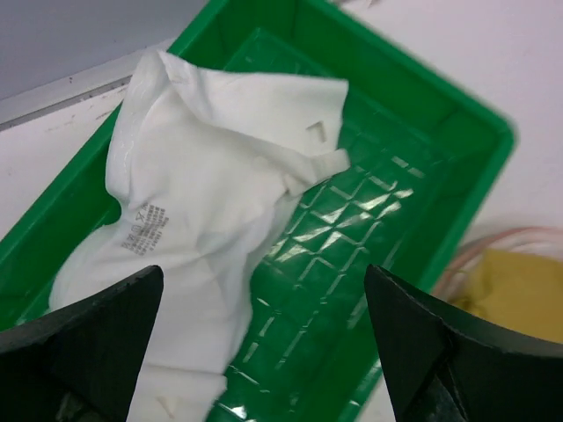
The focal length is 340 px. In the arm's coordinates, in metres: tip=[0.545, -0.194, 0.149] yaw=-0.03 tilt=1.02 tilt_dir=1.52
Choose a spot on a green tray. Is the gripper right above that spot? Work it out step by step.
Green tray: pixel (428, 149)
Where the gripper would land: (269, 273)
Offset right in the picture ≈ 0.140 m
Offset up in the picture ≈ 0.107 m
Picture right, in the arm's axes = (cos(yaw), sin(yaw)) = (cos(-0.03), sin(-0.03)) = (1.000, -0.030)
Picture up, in the arm's axes = (-sin(yaw), cos(yaw)) = (0.030, 1.000)
Move = offset right × picture right + offset up × picture up = 0.140 × (1.000, -0.030) + 0.107 × (0.030, 1.000) = (0.143, 0.103) m
Target = tip + move = (0.545, -0.194) + (0.143, 0.103) = (0.688, -0.091) m
Length of the move = √(0.143² + 0.103²) = 0.176 m
Lined up (within 0.02 m)? 0.176 ≥ 0.02, so no
